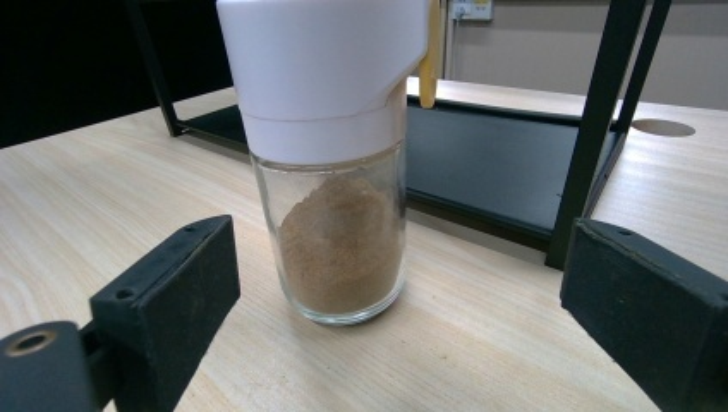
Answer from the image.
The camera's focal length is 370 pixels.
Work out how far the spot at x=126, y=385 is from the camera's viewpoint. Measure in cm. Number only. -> 6.4
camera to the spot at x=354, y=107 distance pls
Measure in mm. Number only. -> 130
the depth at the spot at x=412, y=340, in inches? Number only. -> 7.1
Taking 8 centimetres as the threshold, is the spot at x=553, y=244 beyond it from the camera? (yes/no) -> yes
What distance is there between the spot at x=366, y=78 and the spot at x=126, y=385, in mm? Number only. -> 105
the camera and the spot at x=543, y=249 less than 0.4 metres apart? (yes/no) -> yes
